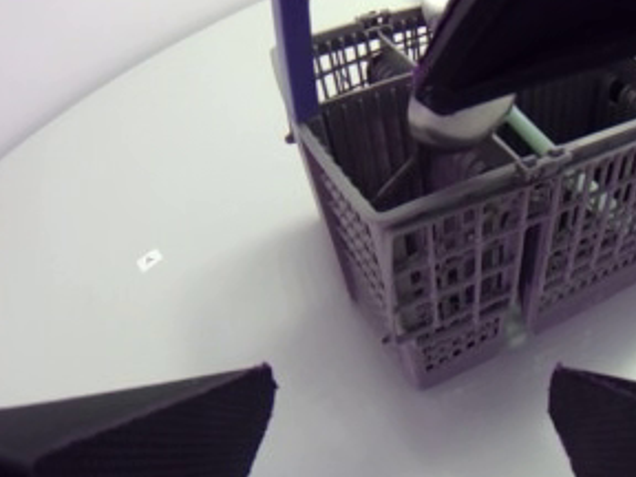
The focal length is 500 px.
**Measure the basket near (544, 248) to the spot at pixel (491, 367), straight line. (in inches) No need to be exact. Answer in a sentence.**
It's about 3 inches.

**Need to know if the basket near (544, 248) is further from the camera than the spot at pixel (51, 3). (Y/N)**
N

**What is the direct line distance between the spot at pixel (308, 325) and the spot at pixel (290, 449) in inches? No need to be exact. Tell me briefly.**
Estimated: 3 inches.

**Quick one: depth of the spot at pixel (204, 115) in inches? No need to be exact. Tell me briefly.**
Around 18 inches.

